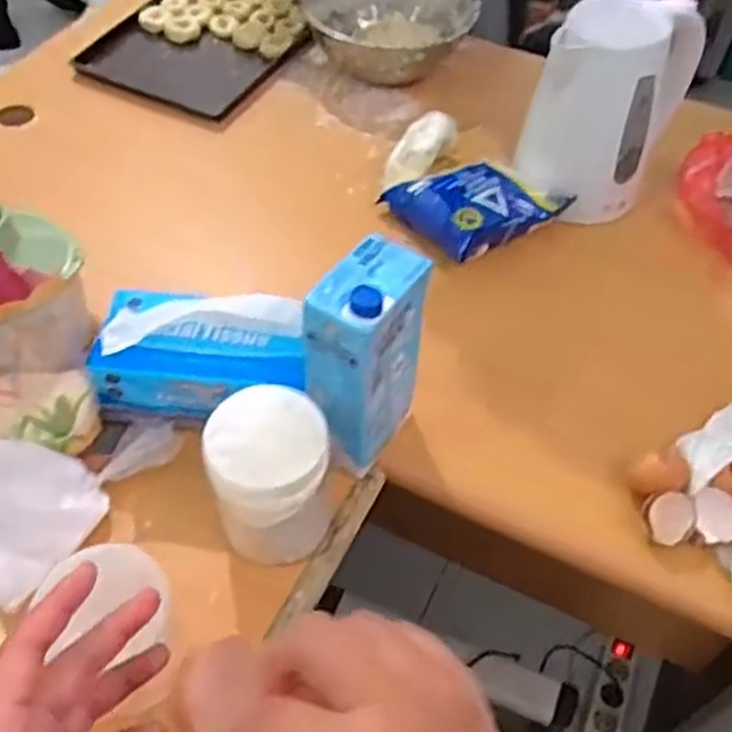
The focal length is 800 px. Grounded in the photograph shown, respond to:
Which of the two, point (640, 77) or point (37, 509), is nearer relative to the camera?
point (37, 509)

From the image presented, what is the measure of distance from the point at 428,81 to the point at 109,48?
1.472ft

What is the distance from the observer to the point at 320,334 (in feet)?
1.920

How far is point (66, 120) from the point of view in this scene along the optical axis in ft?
3.383

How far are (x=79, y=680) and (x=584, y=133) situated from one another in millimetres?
736

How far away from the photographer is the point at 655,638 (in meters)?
1.294

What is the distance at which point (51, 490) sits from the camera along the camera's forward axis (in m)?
0.641

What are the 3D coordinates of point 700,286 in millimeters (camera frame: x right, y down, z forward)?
(379, -90, 899)

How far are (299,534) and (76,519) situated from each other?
0.600 ft

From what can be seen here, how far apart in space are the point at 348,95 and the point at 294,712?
932mm

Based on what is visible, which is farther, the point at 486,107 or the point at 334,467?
the point at 486,107

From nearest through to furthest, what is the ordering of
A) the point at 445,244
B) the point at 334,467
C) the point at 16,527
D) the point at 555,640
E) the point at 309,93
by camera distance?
1. the point at 16,527
2. the point at 334,467
3. the point at 445,244
4. the point at 309,93
5. the point at 555,640

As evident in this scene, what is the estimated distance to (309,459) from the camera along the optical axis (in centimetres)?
57.1

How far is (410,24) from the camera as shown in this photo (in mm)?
1084

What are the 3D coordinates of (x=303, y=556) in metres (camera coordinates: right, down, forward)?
(-0.052, 0.157, 0.657)

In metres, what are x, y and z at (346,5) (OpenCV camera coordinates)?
(-0.029, -0.532, 1.164)

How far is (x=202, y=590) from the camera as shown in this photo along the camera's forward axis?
2.084 feet

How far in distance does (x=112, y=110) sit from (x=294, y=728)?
942 mm

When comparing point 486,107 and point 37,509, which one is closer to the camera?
point 37,509

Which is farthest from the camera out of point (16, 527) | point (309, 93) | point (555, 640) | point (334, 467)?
point (555, 640)

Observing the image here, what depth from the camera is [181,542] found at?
2.185 feet

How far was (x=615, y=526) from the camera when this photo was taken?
27.57 inches

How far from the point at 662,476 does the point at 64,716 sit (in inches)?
20.52
